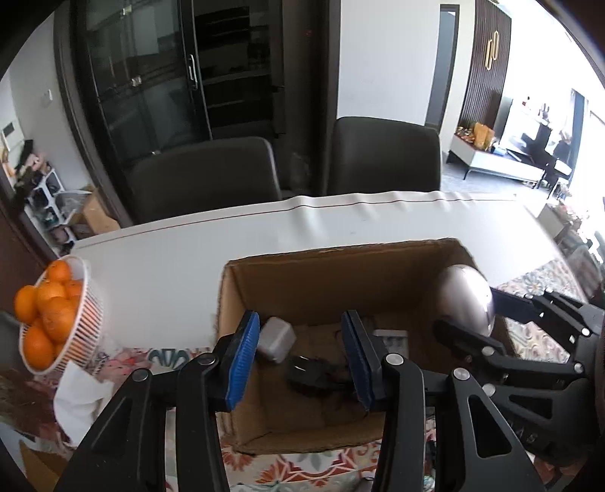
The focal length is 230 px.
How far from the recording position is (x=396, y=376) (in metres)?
0.07

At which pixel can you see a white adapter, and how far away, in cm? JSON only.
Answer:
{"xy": [275, 339], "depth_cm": 24.4}

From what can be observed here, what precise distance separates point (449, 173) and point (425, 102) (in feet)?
4.37

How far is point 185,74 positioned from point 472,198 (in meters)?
1.38

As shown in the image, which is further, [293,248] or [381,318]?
[293,248]

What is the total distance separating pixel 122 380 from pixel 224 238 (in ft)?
1.01

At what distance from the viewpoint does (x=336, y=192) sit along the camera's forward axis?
2.212 ft

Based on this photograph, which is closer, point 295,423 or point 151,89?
point 295,423

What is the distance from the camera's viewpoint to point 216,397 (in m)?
0.06

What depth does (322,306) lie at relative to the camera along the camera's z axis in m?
0.27

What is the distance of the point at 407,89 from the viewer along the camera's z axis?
0.97 metres

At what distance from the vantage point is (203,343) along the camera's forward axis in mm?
295

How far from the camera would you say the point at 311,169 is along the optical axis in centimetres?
157.0

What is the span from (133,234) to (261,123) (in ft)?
9.13

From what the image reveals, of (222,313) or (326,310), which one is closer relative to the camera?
(222,313)

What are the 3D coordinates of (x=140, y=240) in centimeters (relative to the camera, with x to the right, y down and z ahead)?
(-35.2, -3.7, 42.8)

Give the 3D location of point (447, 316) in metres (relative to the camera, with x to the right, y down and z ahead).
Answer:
(0.094, 0.037, 0.123)

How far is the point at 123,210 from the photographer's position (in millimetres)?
1338
